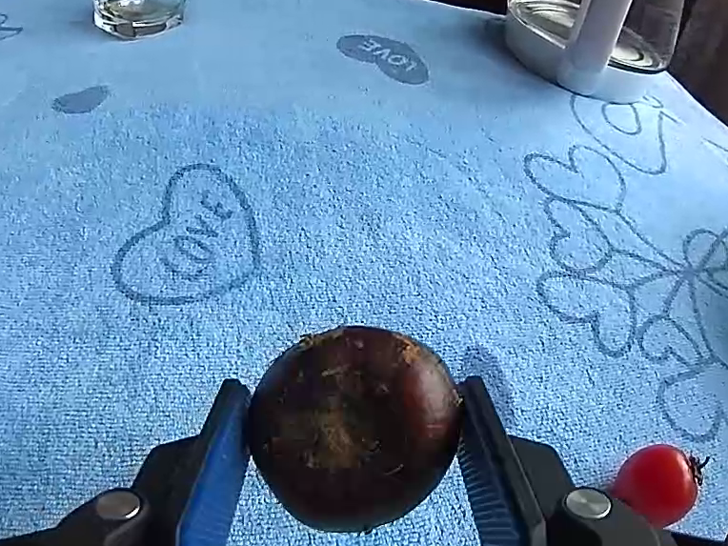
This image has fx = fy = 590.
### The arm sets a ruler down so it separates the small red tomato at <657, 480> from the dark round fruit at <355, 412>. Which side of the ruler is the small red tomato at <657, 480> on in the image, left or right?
right

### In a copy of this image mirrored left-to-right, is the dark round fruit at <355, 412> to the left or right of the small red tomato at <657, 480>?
right

